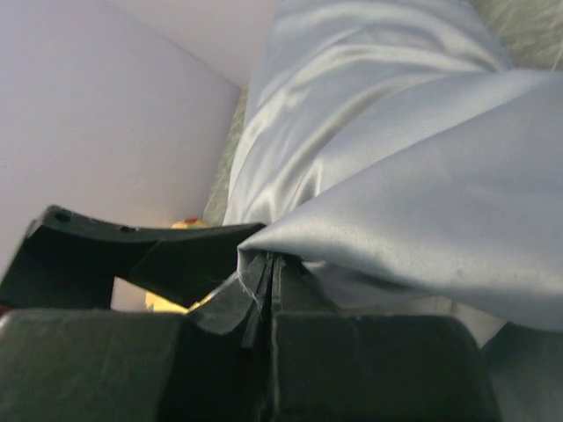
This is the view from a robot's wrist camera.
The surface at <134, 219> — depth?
80.7 cm
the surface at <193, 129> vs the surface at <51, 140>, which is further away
The surface at <193, 129>
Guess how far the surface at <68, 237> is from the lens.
17.5 cm
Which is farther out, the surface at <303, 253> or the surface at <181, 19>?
The surface at <181, 19>
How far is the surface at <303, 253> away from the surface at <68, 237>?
12.8 cm
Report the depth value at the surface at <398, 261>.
11.4 cm
